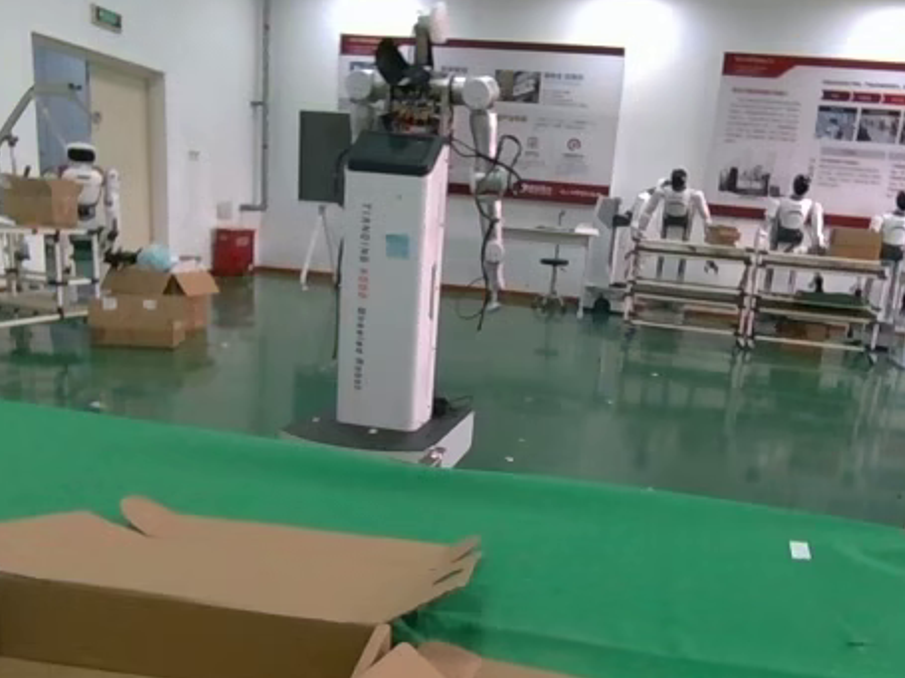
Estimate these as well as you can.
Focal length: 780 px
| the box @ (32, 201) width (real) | 0.29 m |
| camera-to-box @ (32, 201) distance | 4.71 m |
